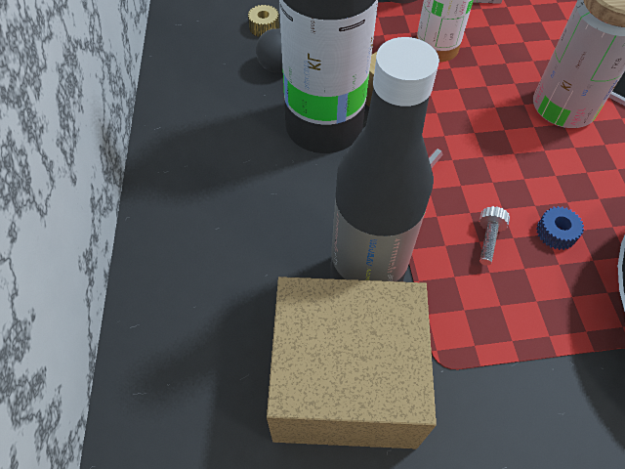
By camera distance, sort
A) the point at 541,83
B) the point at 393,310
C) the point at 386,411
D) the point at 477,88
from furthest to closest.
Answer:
1. the point at 477,88
2. the point at 541,83
3. the point at 393,310
4. the point at 386,411

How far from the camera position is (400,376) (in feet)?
1.162

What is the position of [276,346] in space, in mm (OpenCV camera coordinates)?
(-23, 72, 364)

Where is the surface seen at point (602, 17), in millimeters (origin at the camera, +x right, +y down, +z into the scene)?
(231, -173, 454)

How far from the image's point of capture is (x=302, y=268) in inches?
18.70

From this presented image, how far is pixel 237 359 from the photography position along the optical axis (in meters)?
0.434

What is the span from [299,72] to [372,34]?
0.066 metres

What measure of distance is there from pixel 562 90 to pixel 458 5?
0.416ft

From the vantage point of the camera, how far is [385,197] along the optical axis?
0.330 meters

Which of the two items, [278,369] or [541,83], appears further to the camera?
[541,83]

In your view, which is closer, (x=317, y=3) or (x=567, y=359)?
(x=317, y=3)

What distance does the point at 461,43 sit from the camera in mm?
619

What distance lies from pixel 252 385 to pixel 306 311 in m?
0.087

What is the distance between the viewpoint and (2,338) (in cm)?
29.7

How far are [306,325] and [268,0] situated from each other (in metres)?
0.439

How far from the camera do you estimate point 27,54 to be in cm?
34.0

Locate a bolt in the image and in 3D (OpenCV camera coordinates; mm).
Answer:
(492, 227), at (151, -6, 476)

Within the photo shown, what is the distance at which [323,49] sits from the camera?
434mm
